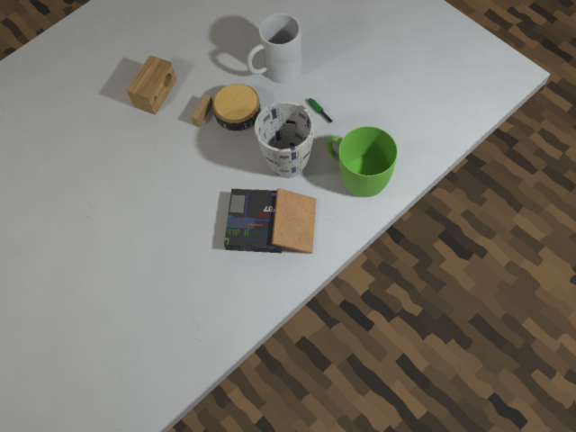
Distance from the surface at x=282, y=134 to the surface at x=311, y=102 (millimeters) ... 100 millimetres
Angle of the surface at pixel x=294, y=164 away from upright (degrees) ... 8°
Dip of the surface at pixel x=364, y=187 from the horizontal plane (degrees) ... 86°
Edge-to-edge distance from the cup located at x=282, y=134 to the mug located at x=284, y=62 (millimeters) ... 121 millimetres
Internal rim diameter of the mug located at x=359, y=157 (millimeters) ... 90 millimetres
